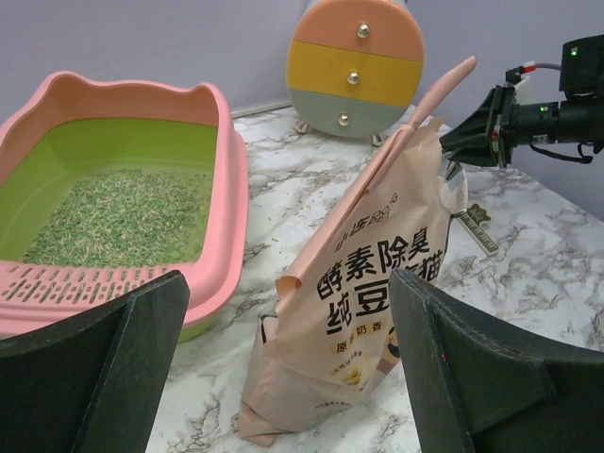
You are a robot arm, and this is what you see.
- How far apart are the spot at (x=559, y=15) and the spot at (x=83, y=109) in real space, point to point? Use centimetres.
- Estimated: 79.0 centimetres.
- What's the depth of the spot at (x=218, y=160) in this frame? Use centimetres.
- The depth is 40.4 centimetres.
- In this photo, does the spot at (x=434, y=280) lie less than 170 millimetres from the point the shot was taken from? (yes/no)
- No
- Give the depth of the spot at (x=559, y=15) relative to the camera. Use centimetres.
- Roughly 63.9 centimetres from the viewpoint.
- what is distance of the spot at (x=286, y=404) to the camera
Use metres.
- The depth is 0.313 metres.
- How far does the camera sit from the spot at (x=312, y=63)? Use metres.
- Approximately 0.625 metres.
